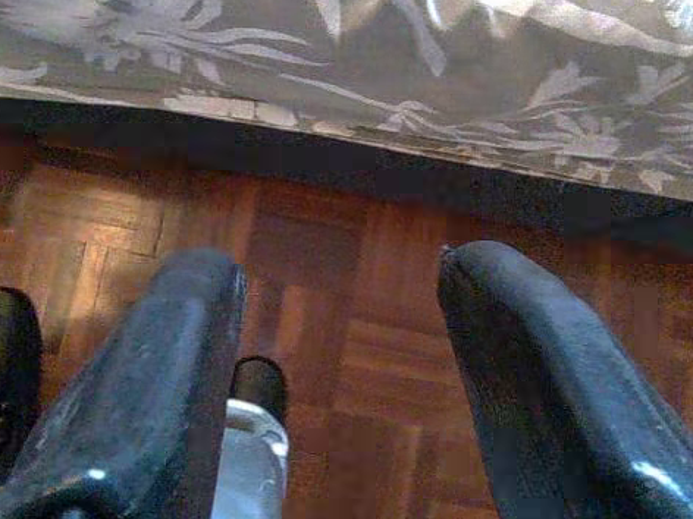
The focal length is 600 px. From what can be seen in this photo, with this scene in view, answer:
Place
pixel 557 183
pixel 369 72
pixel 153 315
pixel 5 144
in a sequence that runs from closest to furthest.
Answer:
pixel 153 315, pixel 369 72, pixel 557 183, pixel 5 144

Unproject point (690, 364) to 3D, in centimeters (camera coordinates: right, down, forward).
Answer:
(42.6, 13.0, 74.9)

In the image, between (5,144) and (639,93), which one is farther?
(5,144)

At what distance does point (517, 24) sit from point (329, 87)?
0.128m

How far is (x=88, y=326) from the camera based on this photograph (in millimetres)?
653

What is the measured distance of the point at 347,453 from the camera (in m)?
0.691

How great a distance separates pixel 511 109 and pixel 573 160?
0.353 ft

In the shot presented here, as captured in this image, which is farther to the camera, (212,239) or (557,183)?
(212,239)

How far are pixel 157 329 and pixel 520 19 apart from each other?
310mm

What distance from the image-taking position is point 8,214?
64.5cm

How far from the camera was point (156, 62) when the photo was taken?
1.230 ft

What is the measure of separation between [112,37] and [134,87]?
2.72 inches

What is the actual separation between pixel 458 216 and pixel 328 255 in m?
0.162

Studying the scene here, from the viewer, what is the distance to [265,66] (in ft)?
1.219

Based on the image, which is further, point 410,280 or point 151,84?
point 410,280

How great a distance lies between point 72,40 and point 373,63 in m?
0.186

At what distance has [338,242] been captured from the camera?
0.689 meters

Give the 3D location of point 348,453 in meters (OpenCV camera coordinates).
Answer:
(0.001, 0.223, 0.691)

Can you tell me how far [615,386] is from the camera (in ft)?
0.205

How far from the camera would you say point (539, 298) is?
0.075 metres

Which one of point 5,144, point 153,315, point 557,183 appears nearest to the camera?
point 153,315

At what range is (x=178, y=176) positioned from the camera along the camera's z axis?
2.184 feet

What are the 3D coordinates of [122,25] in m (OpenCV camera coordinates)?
(-0.131, -0.136, 0.333)
